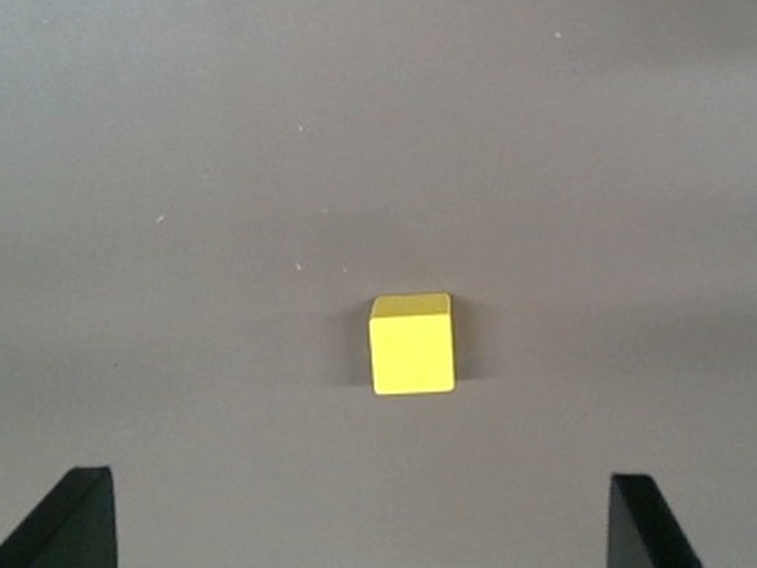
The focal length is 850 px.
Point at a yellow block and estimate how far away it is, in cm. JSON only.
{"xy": [412, 344], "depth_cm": 50.3}
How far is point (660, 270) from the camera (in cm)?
54.8
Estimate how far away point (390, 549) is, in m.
0.587
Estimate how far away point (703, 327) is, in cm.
55.3
